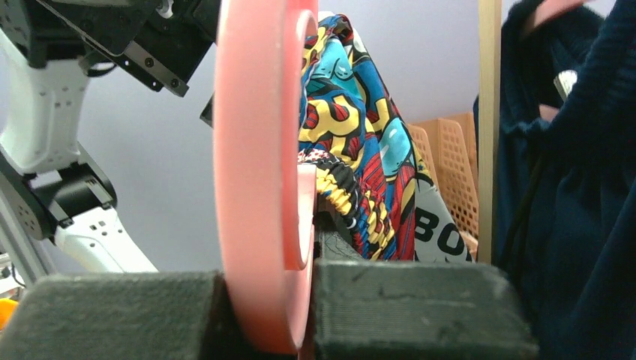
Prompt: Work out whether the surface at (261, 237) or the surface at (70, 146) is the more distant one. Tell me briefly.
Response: The surface at (70, 146) lies farther out.

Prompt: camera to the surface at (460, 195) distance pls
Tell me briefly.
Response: Roughly 74.5 cm.

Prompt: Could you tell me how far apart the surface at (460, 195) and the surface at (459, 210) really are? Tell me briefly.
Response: Estimated: 3.7 cm.

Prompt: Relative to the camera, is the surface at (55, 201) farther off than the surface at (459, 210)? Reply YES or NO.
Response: NO

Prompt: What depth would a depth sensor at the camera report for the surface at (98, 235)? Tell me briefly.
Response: 39.5 cm.

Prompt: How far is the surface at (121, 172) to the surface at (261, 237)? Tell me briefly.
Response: Around 66.9 cm, point to point.

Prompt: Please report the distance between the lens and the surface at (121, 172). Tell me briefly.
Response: Estimated at 59.9 cm.

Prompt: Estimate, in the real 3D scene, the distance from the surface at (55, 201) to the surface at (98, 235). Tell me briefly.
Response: 6.2 cm

